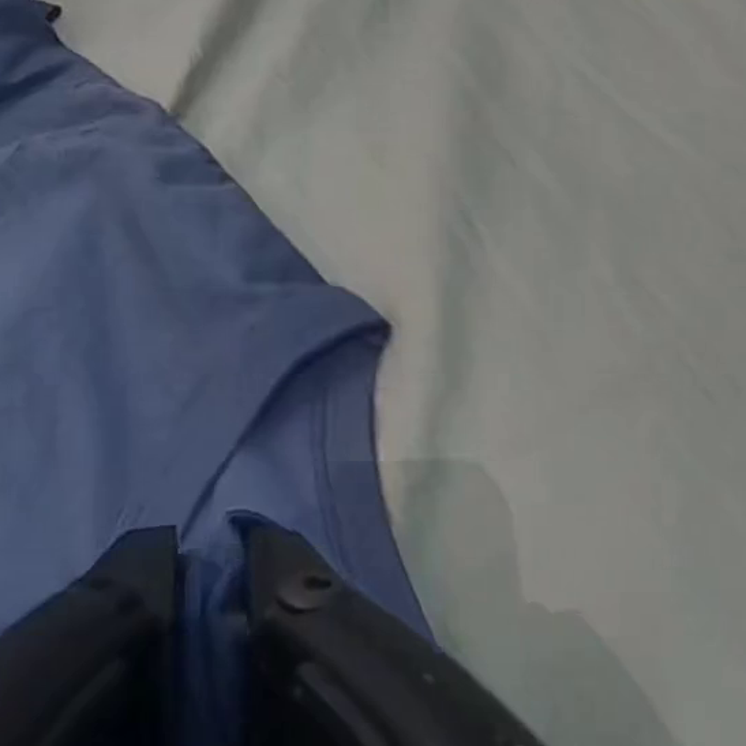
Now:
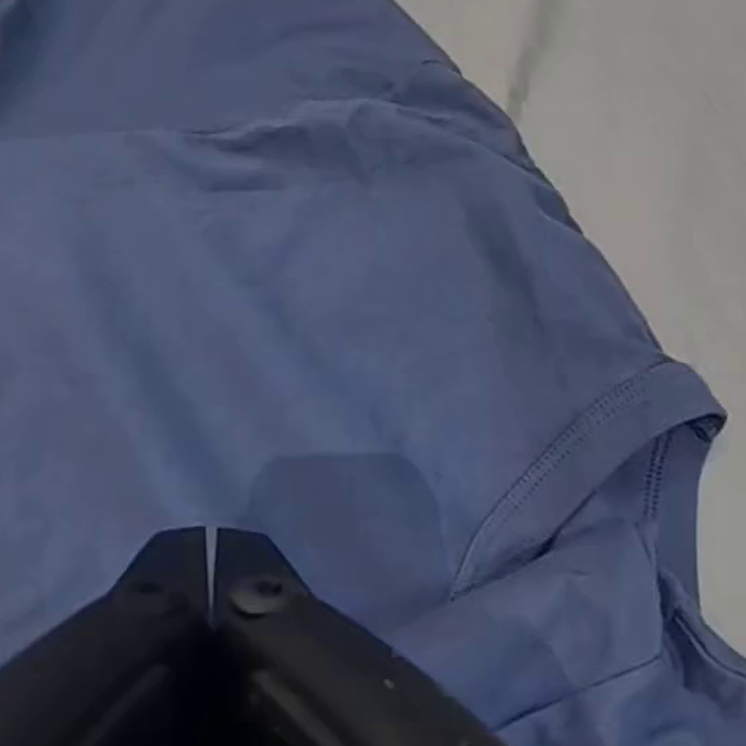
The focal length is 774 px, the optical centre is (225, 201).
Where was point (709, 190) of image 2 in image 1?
[724, 550]
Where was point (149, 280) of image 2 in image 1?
out of view
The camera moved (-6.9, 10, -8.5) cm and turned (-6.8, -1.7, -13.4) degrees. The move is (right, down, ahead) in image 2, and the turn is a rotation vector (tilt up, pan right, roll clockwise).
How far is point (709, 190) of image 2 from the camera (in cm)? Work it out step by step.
Match in image 1: (724, 550)
Lens distortion: too large to triangulate
Depth ≈ 24.8 cm
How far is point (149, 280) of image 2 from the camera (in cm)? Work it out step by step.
Match in image 1: out of view, so can't triangulate
Depth ≈ 24.9 cm
